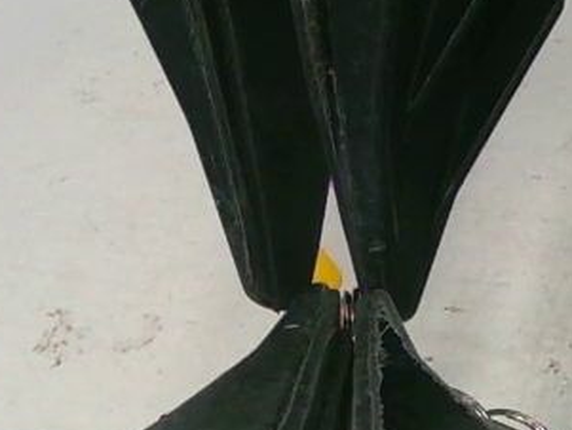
dist the spot at 266,96 to the spot at 479,0 (millimeters): 46
point-to-point distance the spot at 88,354–the spot at 439,174 (millimeters): 292
the spot at 204,257 observed depth (millimeters): 430
the spot at 135,358 ↔ the spot at 563,231 distance (millimeters): 208
